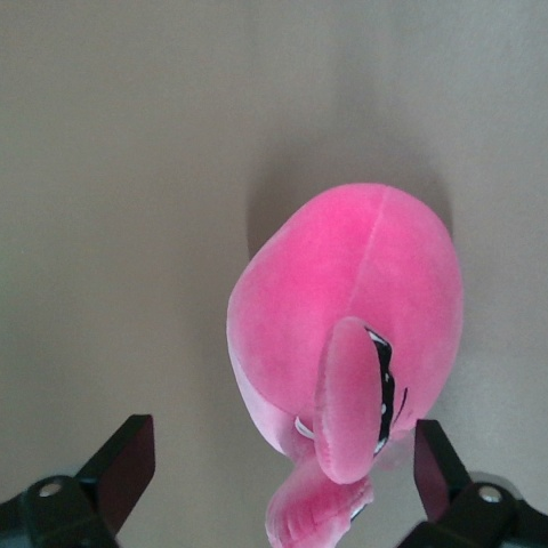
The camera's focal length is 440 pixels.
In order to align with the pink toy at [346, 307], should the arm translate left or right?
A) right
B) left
A
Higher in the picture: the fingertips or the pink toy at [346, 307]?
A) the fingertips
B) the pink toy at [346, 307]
B
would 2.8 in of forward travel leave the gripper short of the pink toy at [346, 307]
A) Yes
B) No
B
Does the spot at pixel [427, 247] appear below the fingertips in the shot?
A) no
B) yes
A
